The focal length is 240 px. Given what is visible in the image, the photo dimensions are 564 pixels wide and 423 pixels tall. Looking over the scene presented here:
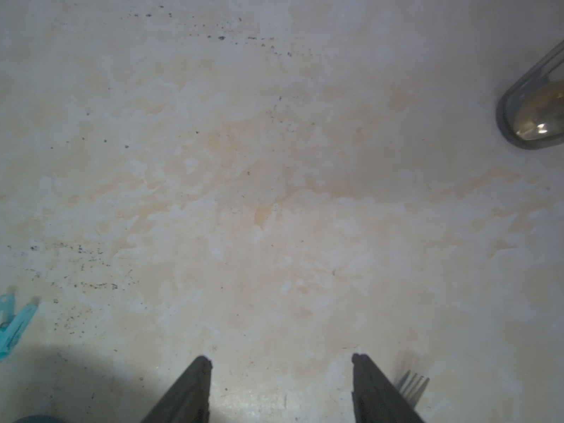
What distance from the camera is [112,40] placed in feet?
0.819

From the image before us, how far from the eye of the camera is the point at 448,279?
0.208 m

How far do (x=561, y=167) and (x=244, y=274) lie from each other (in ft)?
0.980

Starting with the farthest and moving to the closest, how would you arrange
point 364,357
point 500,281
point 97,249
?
point 97,249, point 500,281, point 364,357

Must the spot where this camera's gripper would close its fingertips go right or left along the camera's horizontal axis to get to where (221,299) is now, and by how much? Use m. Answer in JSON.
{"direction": "left", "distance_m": 0.058}

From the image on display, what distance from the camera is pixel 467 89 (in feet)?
0.730

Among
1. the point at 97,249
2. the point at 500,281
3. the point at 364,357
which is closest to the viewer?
the point at 364,357

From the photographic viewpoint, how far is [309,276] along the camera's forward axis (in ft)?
0.706

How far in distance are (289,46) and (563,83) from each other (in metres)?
0.207

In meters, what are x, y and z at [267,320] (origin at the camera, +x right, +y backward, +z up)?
(-0.014, -0.214, -0.094)

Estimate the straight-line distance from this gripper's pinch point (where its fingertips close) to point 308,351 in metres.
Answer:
0.134

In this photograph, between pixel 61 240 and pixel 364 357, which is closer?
pixel 364 357

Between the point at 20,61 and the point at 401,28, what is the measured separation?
385 mm

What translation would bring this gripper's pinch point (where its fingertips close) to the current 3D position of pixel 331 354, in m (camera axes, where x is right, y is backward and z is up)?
(0.043, -0.115, -0.065)

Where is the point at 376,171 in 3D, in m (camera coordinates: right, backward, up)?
(0.088, -0.221, 0.034)

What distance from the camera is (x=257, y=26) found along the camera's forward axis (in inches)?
9.50

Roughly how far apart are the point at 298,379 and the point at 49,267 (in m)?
0.260

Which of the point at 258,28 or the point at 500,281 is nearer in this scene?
the point at 500,281

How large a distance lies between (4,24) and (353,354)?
18.45 inches

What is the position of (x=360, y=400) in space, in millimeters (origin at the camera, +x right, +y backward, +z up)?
(28, -81, -62)

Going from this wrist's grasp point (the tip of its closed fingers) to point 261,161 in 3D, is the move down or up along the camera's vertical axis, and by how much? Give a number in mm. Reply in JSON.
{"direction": "up", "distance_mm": 98}

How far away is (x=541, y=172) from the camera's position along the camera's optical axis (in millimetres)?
212

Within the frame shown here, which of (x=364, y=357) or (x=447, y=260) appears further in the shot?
(x=447, y=260)

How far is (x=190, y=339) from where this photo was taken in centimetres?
21.6

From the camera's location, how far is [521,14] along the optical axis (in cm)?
22.6

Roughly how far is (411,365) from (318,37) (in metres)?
0.296

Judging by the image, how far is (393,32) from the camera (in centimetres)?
23.2
